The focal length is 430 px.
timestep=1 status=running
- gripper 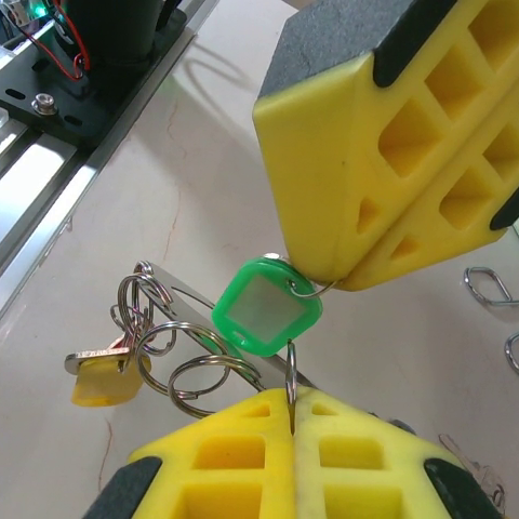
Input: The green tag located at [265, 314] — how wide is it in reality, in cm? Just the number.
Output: 2.0
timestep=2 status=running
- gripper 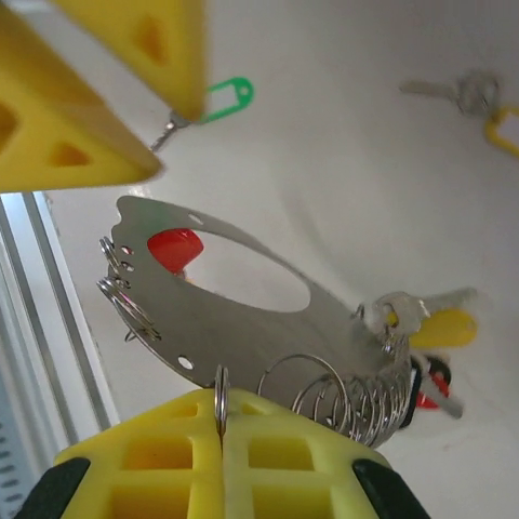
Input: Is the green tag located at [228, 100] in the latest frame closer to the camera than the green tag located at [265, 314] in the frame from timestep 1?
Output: No
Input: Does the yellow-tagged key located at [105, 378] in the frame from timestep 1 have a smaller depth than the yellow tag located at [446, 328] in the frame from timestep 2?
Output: Yes
